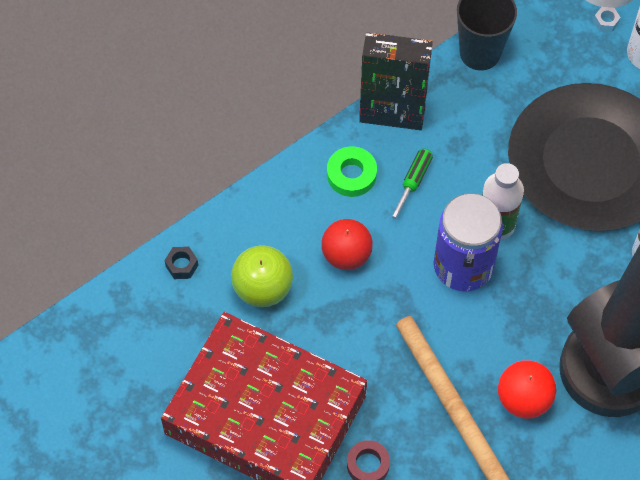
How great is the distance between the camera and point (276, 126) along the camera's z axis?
3323 mm

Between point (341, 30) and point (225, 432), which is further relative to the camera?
point (341, 30)

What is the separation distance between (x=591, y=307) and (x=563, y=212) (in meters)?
0.25

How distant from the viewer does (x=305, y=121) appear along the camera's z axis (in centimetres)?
332.8

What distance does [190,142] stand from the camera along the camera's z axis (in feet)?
10.85

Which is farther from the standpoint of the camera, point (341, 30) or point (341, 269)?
point (341, 30)

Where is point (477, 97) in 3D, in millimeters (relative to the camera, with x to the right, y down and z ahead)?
(224, -203, 2317)

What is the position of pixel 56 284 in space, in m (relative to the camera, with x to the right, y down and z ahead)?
(-0.513, 0.087, 3.164)

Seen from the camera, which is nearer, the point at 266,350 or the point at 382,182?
the point at 266,350

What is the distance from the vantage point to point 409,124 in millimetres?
2281

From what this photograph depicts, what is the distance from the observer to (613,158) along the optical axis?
226.8 cm

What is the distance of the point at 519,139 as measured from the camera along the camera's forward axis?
227.1 centimetres

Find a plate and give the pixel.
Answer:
(581, 155)

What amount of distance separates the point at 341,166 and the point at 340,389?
353 millimetres

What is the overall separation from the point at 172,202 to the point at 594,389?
1.36 metres

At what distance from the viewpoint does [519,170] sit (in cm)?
224.9

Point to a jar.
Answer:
(467, 242)

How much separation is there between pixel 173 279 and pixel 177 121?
1180 mm

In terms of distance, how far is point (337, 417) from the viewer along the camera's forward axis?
2036mm
